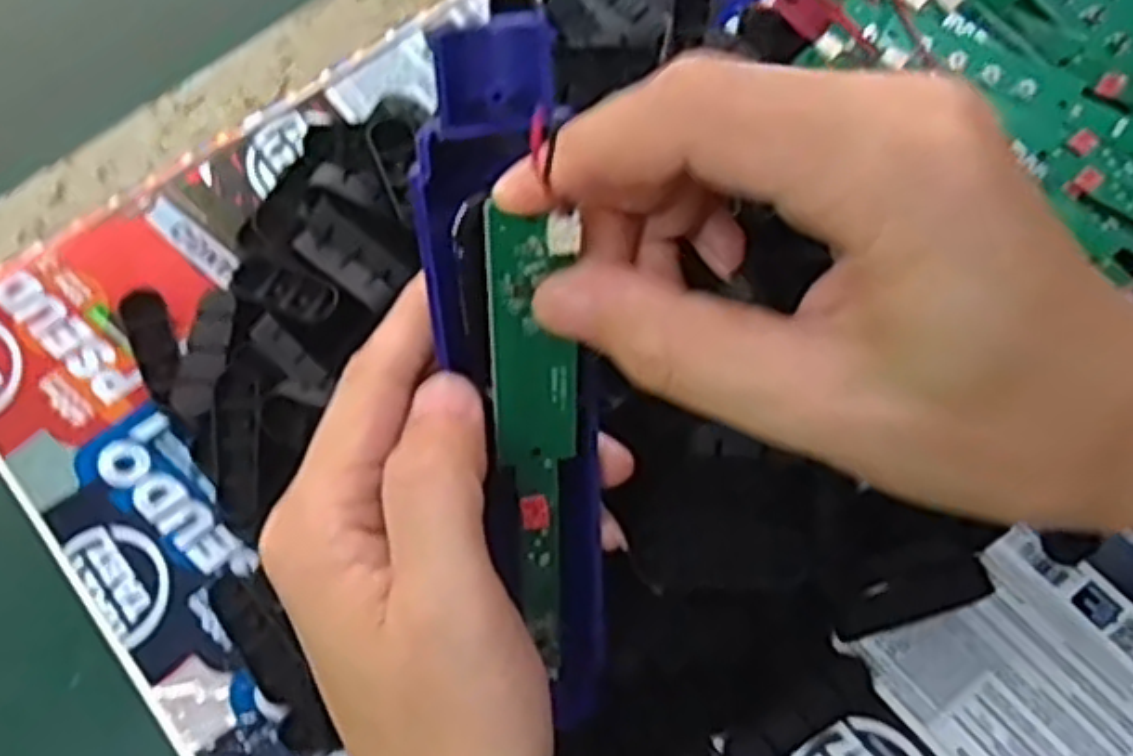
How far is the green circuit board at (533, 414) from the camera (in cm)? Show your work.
Endpoints: (545, 216), (554, 682)
Actual span: about 11.1 cm
Apparent span = sqrt((554 - 545)^2 + (682 - 216)^2) = 466 px
Focal length: about 1050 px
Depth = focal length * actual span / apparent span = 1050 * 11.1 / 466 = 25.0 cm
